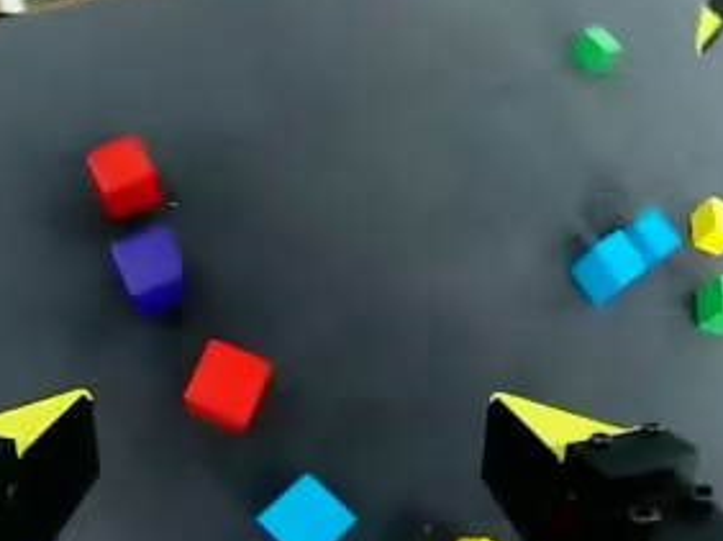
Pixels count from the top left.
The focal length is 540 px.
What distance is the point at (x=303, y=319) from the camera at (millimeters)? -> Approximately 280 millimeters.
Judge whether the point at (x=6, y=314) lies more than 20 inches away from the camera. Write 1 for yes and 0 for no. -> 0
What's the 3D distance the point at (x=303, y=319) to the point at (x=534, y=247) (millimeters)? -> Approximately 157 millimeters.
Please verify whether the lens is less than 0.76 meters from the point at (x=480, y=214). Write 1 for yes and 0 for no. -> 1
